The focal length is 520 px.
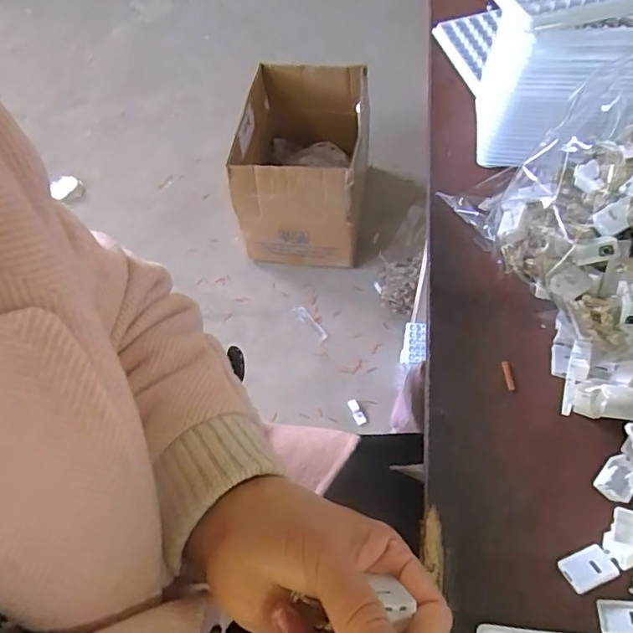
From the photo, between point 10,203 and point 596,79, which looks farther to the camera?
point 596,79

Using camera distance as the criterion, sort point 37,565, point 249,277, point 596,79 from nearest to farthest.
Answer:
1. point 37,565
2. point 596,79
3. point 249,277

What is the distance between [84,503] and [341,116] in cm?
128.0

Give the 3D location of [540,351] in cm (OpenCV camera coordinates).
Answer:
(16.5, 2.6, 38.6)

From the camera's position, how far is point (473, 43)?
577 mm

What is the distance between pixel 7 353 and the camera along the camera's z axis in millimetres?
206

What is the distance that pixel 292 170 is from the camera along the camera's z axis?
1087 mm

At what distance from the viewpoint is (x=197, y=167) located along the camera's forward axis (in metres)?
1.571

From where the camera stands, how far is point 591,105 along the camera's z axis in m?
0.405

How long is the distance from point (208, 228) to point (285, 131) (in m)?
0.332

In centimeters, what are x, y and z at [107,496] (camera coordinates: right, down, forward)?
(-9.0, 7.8, 22.6)

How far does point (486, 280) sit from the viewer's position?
1.375 feet

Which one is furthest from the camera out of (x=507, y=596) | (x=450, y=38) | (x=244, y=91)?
(x=244, y=91)

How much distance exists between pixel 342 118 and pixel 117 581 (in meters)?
1.284

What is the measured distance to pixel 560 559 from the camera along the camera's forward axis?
315 millimetres

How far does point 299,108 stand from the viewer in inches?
53.05

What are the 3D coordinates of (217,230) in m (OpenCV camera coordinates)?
(-0.262, -0.227, 1.382)

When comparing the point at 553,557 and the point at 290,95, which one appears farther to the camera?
the point at 290,95

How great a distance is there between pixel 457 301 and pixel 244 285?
926 millimetres

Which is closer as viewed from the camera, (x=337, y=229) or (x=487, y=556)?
(x=487, y=556)

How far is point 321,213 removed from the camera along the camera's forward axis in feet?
3.709

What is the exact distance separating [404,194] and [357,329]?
54.2 centimetres

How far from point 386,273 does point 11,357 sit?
3.547 feet
